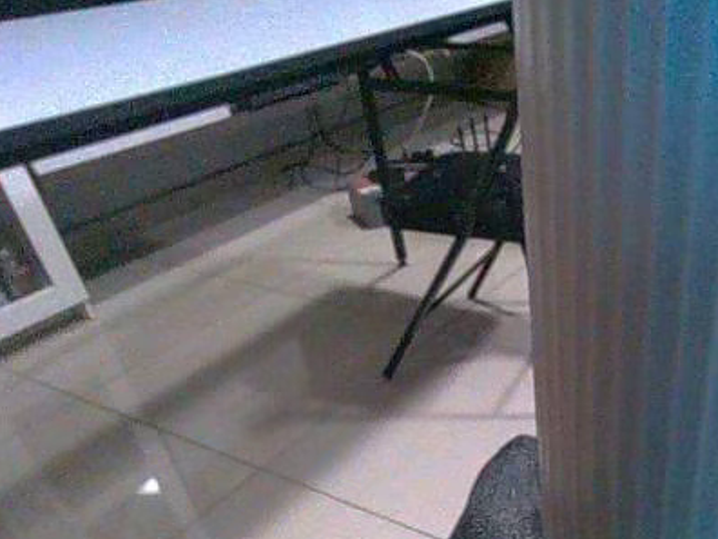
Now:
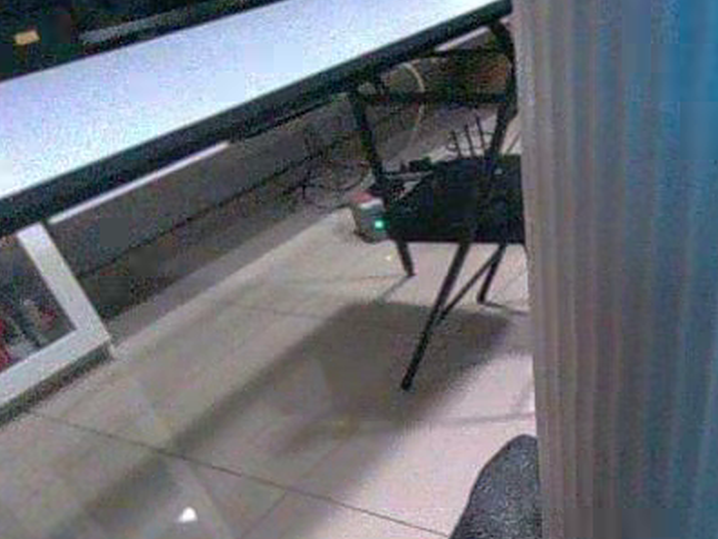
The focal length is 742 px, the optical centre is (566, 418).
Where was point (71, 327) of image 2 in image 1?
[48, 283]
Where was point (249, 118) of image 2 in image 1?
[252, 85]
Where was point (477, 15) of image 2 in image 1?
[491, 10]
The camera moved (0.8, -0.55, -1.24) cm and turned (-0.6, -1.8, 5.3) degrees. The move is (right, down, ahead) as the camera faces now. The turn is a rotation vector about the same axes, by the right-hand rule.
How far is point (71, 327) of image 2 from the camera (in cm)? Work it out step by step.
Match in image 1: (48, 283)
Lens distortion: small
With the camera's turn undone = (48, 283) rotated by (0.6, 1.8, -5.3) degrees = (71, 324)
Parallax in y = 324 - 327 = -3 px, too small to triangulate
Estimated depth ≈ 170.4 cm
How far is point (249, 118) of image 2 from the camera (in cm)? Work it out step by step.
Match in image 1: (252, 85)
Lens distortion: small
With the camera's turn undone = (252, 85) rotated by (0.6, 1.8, -5.3) degrees = (248, 109)
Parallax in y = 109 - 118 = -9 px, too small to triangulate
Estimated depth ≈ 82.6 cm
